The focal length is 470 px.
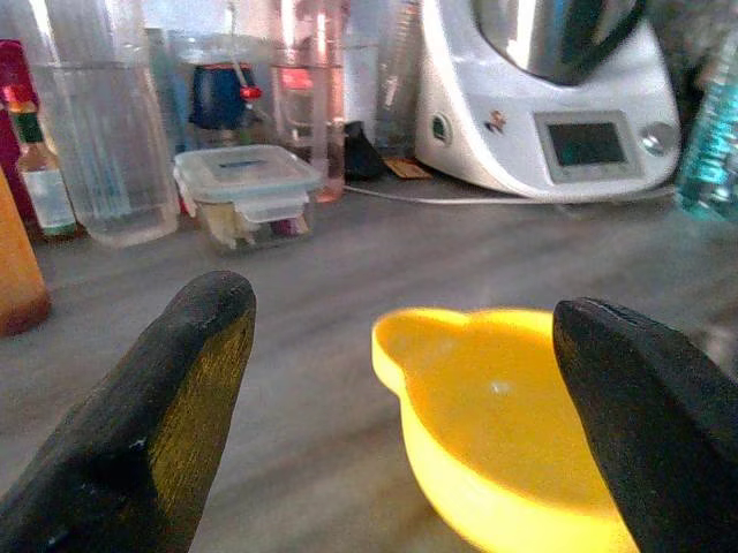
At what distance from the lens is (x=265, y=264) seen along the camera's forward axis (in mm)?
385

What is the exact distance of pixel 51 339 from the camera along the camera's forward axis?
287 mm

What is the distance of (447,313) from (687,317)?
21.1cm

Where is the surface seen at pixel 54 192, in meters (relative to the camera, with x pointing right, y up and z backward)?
(-0.273, 0.071, -0.398)

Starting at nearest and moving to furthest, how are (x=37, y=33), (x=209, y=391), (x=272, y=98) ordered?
(x=209, y=391) → (x=37, y=33) → (x=272, y=98)

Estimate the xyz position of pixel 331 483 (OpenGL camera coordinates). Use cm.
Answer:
(-1.8, -8.8, -19.8)

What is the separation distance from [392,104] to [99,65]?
38.8 centimetres

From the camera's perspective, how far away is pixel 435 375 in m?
0.184

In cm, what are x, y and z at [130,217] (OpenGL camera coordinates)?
(-22.1, 5.3, -42.3)

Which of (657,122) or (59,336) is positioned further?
(657,122)

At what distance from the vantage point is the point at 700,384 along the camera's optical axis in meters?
0.066

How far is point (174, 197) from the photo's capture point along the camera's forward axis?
0.441 meters

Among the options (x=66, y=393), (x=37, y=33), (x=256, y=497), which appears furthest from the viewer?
(x=37, y=33)

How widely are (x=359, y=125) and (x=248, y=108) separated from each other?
0.134m

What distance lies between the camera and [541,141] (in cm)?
50.8

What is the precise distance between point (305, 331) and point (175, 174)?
0.757 ft

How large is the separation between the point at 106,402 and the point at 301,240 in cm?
37.3

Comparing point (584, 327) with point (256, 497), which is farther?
point (256, 497)

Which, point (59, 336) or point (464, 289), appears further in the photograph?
point (464, 289)

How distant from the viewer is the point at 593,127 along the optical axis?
53.3 cm

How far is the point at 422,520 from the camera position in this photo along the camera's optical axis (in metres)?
0.184

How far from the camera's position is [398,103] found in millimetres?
659

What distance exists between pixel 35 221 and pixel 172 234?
4.64 inches
